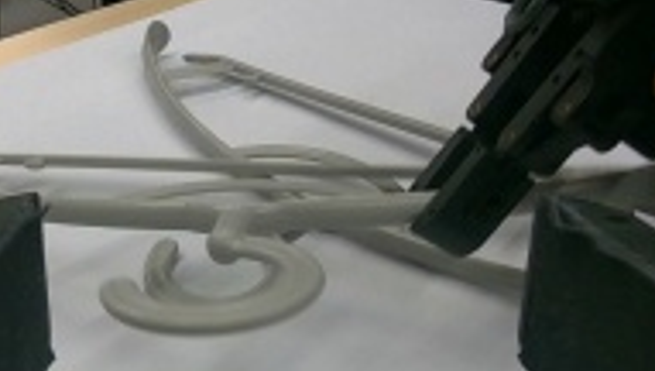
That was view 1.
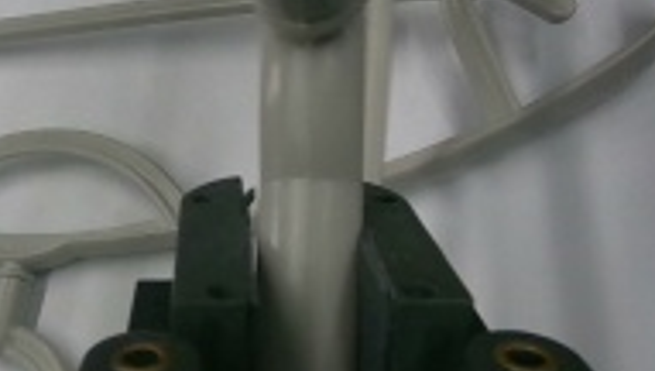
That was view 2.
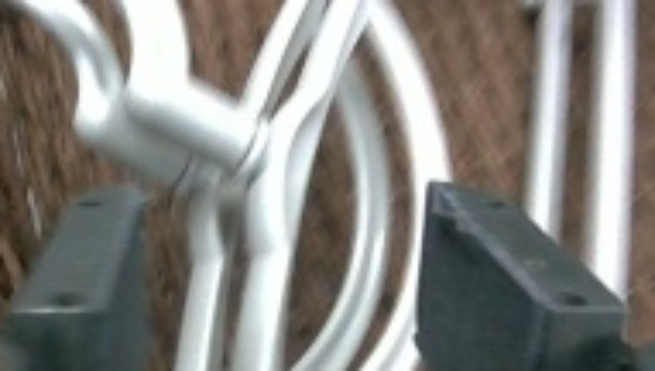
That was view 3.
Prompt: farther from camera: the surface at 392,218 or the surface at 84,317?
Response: the surface at 392,218

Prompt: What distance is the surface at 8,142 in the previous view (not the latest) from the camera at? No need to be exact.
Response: ~10 inches

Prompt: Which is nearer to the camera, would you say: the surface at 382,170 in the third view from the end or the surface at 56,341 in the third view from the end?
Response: the surface at 56,341 in the third view from the end

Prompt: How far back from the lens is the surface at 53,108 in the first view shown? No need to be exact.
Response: ~17 inches

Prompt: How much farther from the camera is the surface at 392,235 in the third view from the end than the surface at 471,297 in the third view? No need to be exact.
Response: 10 inches

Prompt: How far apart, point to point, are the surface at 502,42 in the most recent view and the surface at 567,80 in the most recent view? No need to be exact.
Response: ~1 inch

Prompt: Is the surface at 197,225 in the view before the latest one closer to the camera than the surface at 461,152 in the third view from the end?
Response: yes

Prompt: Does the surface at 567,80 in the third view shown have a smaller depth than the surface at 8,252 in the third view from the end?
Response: no

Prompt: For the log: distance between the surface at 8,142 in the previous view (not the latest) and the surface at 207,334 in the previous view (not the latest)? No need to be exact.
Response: ~8 inches

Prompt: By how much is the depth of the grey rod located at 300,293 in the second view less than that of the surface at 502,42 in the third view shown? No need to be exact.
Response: 7 inches

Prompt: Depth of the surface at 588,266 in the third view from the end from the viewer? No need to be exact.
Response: ~4 inches

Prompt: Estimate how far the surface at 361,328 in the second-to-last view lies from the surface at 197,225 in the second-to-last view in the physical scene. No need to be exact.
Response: ~1 inch

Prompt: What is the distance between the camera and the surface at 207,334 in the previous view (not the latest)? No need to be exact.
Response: ~3 inches

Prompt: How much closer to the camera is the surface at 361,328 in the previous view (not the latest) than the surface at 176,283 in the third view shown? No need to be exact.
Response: 5 inches

